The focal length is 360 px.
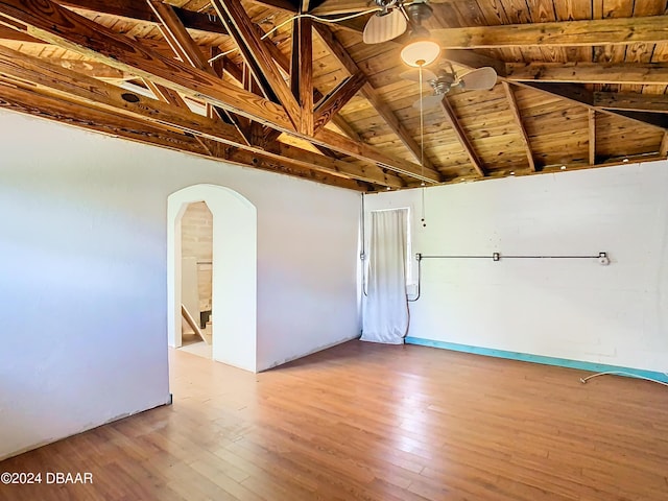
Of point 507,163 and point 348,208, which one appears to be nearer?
point 507,163

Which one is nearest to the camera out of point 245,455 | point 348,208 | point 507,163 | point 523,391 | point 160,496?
point 160,496

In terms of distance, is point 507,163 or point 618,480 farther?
point 507,163

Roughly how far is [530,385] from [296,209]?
11.8 ft

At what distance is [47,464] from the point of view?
2.55 meters

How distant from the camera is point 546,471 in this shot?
244 cm

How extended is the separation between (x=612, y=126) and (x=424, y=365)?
3568 millimetres

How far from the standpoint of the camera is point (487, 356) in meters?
5.15

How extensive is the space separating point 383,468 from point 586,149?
4377 millimetres

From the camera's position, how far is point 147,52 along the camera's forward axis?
191cm

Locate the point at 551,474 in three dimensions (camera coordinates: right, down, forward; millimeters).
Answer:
(1467, 1510, 2410)

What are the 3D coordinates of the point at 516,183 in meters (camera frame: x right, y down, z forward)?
(2.55, -0.94, 5.00)

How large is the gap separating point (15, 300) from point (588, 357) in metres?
5.97

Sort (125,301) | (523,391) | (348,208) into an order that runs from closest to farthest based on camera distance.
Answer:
(125,301) → (523,391) → (348,208)

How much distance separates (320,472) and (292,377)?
1888 millimetres

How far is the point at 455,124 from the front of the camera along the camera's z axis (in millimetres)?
4227

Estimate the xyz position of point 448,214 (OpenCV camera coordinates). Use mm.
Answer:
(1780, -561, 5566)

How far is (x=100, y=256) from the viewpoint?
3.10 m

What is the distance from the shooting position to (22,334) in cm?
270

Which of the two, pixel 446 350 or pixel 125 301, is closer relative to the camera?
pixel 125 301

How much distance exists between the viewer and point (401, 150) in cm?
516

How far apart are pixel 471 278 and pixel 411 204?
5.00 feet

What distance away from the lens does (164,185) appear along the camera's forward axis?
11.6 feet
